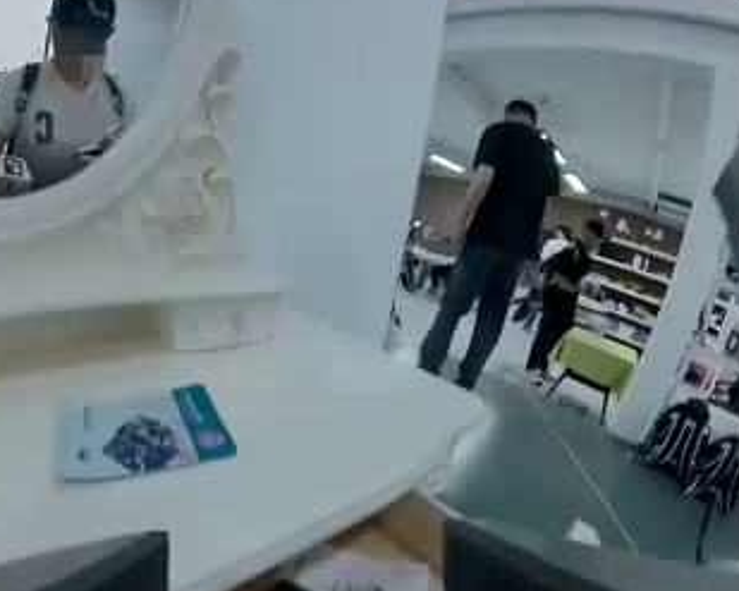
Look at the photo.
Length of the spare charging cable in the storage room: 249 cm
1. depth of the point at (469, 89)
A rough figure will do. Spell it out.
three thousand five hundred forty-one millimetres
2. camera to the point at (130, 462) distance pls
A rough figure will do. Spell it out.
two hundred twenty-four millimetres
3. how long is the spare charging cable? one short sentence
The spare charging cable is 249 cm long.
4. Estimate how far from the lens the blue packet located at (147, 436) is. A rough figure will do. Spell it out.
two hundred fifty-seven millimetres
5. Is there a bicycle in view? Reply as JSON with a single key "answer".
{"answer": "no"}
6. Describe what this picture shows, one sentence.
A white dressing table with an ornate mirror and a blue packet on top, with people standing near shelves in a large room behind it.
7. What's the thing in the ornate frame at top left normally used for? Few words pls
Looking at your reflection
